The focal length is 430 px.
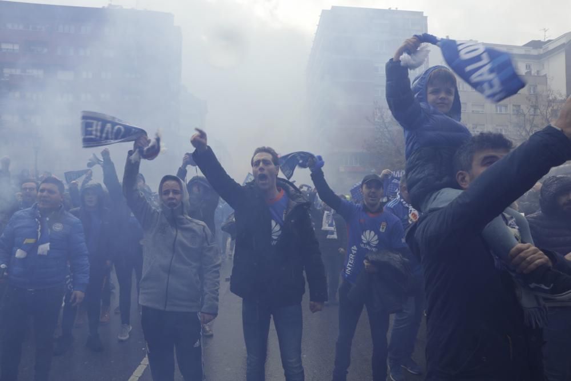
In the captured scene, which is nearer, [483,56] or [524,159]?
[524,159]

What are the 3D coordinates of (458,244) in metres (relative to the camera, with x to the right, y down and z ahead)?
(0.55, 0.17, 1.36)

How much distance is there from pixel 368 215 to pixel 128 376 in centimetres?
279

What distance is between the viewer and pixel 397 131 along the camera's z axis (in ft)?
85.4

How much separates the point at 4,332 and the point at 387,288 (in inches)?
129

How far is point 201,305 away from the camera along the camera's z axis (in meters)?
3.36

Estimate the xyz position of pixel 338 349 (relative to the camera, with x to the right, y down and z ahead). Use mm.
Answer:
(469, 1395, 3750)

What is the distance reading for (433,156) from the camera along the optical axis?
65.0 inches

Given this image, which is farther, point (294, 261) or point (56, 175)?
point (56, 175)

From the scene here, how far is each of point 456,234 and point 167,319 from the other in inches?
94.6

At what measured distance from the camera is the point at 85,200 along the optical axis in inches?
220

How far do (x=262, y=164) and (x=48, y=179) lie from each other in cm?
228

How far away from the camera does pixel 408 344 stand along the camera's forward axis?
13.3 ft

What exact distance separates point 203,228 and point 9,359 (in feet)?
6.60

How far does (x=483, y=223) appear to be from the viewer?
4.15 feet

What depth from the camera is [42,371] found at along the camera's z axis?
3.69m

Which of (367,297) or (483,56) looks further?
(367,297)

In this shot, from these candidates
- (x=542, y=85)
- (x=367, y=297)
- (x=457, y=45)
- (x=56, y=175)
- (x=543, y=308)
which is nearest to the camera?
(x=543, y=308)

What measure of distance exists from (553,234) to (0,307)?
4.50 meters

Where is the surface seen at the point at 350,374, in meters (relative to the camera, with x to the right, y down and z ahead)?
(0.64, 1.82, 4.22)

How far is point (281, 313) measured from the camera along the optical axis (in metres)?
2.98

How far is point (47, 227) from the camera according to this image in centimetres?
396

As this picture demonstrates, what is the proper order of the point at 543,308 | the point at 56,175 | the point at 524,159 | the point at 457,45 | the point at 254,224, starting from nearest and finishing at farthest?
the point at 524,159 → the point at 543,308 → the point at 457,45 → the point at 254,224 → the point at 56,175
